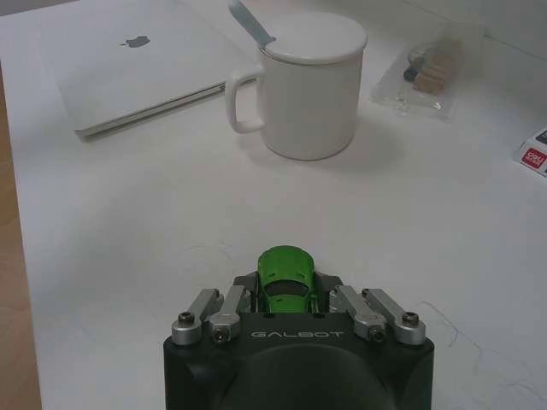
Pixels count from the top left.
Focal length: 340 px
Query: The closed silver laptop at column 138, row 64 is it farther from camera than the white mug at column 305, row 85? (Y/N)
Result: Y.
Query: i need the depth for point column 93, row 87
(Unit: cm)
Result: 37.8
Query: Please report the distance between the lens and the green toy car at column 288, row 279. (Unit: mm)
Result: 191
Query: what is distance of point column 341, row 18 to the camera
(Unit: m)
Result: 0.272
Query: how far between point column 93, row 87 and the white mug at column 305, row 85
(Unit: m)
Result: 0.265
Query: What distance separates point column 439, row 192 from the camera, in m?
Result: 0.275
